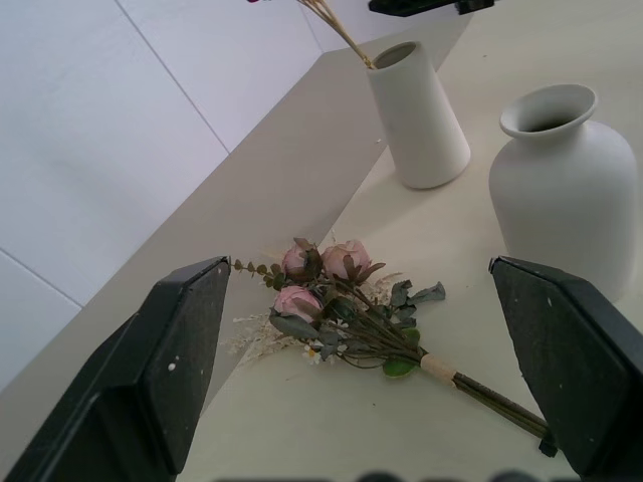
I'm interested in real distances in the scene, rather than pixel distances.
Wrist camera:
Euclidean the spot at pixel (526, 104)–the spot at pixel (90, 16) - 67 centimeters
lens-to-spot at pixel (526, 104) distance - 23 centimeters
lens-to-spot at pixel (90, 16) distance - 60 centimeters
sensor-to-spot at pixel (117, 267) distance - 67 centimeters
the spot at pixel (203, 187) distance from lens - 75 centimeters
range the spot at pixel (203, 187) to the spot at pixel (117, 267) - 21 centimeters
